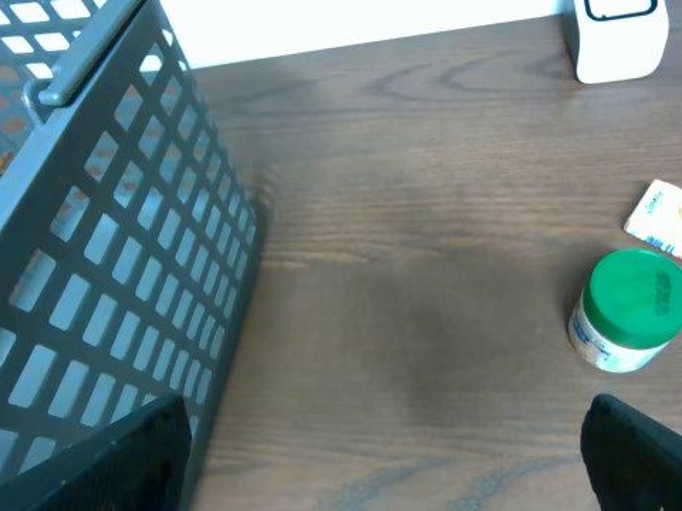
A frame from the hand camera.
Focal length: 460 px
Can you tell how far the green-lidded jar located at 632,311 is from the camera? Around 30.3 centimetres.
